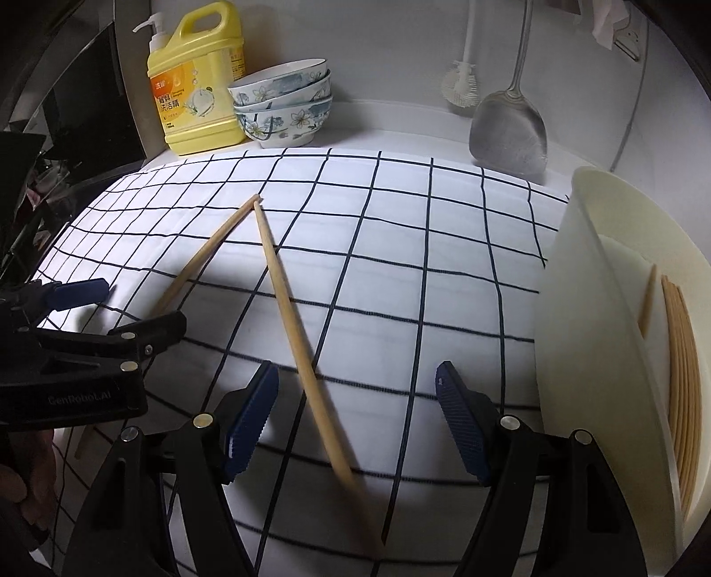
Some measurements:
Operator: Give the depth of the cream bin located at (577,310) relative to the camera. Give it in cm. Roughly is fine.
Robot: 8 cm
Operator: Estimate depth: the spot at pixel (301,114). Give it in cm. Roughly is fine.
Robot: 23 cm
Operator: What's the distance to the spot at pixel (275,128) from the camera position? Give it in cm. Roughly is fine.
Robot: 23 cm
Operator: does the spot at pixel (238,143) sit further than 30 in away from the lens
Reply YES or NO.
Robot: NO
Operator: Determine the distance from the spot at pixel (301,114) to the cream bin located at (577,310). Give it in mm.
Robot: 285 mm
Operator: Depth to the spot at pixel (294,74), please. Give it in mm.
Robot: 188 mm
